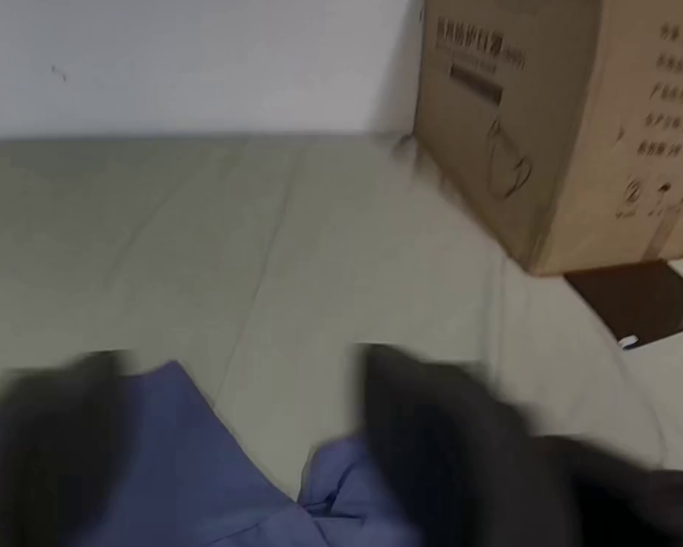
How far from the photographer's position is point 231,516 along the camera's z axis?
29.2 centimetres

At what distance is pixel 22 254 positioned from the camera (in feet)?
1.634

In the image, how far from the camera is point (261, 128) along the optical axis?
3.235ft

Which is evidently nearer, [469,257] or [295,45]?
[469,257]

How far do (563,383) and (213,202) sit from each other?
583 millimetres

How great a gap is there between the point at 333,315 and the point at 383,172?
0.433 m

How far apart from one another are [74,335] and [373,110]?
0.856m

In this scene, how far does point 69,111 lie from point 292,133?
1.960 ft

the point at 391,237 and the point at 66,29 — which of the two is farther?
the point at 66,29

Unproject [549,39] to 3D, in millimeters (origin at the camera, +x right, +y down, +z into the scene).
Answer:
(309, -296, 488)

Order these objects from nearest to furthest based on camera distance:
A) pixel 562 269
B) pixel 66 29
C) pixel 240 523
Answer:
pixel 240 523 < pixel 562 269 < pixel 66 29

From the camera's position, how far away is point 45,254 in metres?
0.509

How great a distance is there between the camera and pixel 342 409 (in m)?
0.408

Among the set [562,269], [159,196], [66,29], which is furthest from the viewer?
[66,29]

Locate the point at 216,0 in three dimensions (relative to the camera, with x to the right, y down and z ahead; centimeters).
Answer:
(-26.3, -60.7, 77.4)

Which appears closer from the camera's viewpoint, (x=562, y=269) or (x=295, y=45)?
(x=562, y=269)

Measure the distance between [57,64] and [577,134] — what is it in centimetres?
111.4

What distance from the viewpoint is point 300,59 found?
894 mm

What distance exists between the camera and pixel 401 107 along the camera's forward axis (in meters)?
1.010

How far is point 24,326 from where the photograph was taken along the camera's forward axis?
0.404m

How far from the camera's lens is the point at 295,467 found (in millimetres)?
353

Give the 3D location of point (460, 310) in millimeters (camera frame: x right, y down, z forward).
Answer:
(151, 51, 535)

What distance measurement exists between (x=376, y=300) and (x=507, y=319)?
17.3 centimetres
